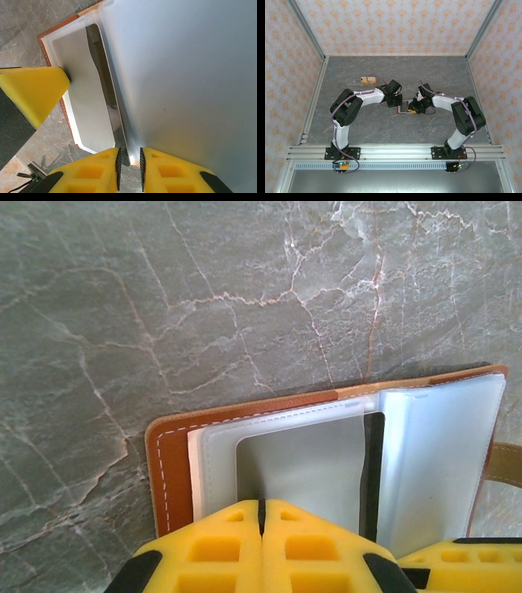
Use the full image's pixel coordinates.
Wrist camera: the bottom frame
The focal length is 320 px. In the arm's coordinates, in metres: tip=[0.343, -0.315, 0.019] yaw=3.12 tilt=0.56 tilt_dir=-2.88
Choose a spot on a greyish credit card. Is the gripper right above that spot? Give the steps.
Greyish credit card: at (302, 462)
Spot straight below the gripper: (249, 503)
Offset right in the picture ≈ 0.017 m
Offset up in the picture ≈ 0.012 m
Picture right, in the arm's axes = (cos(yaw), sin(yaw)) = (cos(3.12), sin(3.12)) = (-1.000, 0.022)
Picture up, in the arm's axes = (-sin(yaw), cos(yaw)) = (-0.022, -1.000)
Move = offset right × picture right + offset up × picture up = 0.017 × (-1.000, 0.022) + 0.012 × (-0.022, -1.000) = (-0.017, -0.012) m
Goal = tip + move = (0.343, -0.315) + (-0.017, -0.012) = (0.326, -0.327) m
Distance to move = √((-0.017)² + (-0.012)²) = 0.021 m
Lined up (within 0.02 m)? 0.021 ≥ 0.02, so no
